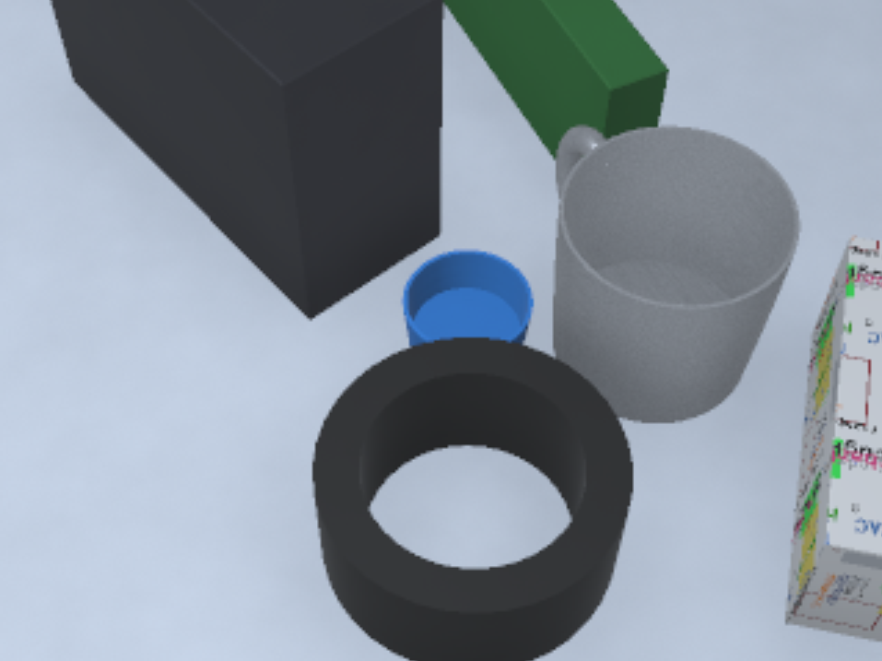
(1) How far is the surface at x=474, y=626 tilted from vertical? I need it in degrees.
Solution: 1°.
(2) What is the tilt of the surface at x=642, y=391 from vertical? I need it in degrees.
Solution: 3°.
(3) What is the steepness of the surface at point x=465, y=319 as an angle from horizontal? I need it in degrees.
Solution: 0°.
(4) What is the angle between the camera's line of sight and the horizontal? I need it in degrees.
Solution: 54°.
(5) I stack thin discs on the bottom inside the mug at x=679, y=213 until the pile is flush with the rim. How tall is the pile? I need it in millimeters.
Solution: 71 mm.
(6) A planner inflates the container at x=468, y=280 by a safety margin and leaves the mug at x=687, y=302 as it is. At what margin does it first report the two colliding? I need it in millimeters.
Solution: 8 mm.
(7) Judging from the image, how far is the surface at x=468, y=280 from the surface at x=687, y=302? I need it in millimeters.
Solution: 87 mm.
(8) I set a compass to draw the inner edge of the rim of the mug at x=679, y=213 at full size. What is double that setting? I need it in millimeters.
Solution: 80 mm.
